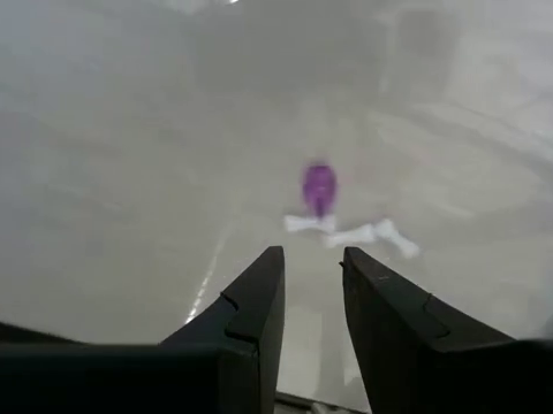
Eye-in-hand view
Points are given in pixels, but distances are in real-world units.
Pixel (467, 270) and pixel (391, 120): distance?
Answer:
92 millimetres
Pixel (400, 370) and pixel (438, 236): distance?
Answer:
120 millimetres
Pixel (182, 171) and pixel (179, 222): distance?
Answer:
29 millimetres
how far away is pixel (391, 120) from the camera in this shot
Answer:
146 millimetres
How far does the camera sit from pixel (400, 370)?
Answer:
68 millimetres
